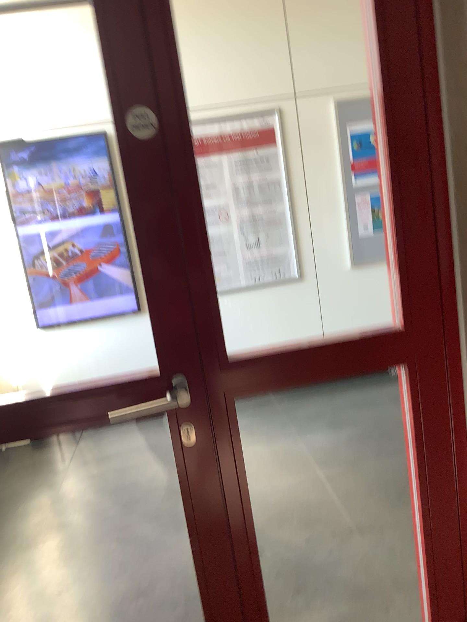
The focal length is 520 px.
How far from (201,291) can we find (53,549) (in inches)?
77.2

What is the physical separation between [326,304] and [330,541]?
2.03 metres

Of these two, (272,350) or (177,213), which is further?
(272,350)

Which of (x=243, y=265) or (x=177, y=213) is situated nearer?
(x=177, y=213)

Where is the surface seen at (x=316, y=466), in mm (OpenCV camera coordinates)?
(448, 863, 2838)

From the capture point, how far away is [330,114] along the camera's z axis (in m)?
3.73

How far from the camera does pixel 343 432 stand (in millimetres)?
3207

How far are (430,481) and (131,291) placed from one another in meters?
2.76

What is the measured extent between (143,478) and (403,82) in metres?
2.56

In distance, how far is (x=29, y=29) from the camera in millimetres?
3369

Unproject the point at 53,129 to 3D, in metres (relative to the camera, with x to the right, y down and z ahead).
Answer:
(-1.22, -1.22, 3.49)

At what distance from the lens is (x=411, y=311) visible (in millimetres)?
1163

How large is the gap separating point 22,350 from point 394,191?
3.21m

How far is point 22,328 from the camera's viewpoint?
12.0 ft

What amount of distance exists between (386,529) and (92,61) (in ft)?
10.9

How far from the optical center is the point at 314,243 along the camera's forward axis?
386 cm

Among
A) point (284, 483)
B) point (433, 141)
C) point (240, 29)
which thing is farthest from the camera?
point (240, 29)

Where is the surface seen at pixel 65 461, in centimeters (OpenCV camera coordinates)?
(-110, 99, 336)

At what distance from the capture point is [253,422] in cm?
355

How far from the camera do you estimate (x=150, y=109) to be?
1028mm

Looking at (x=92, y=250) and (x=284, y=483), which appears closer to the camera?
(x=284, y=483)

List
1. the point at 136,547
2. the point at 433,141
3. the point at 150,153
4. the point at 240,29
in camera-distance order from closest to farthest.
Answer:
1. the point at 150,153
2. the point at 433,141
3. the point at 136,547
4. the point at 240,29

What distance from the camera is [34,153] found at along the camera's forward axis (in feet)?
11.4
